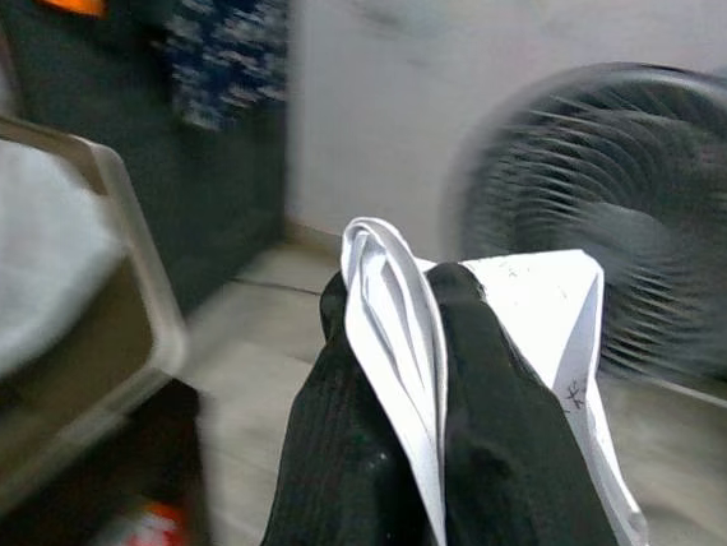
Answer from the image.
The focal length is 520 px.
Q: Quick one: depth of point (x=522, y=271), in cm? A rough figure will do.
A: Approx. 11 centimetres
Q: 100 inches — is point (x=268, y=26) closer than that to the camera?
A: Yep
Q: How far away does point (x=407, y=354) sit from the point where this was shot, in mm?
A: Approx. 65 millimetres
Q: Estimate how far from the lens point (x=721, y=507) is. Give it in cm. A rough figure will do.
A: Approx. 95 centimetres
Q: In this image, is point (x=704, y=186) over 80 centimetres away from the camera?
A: Nope
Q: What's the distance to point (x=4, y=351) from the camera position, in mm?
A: Approx. 296 millimetres
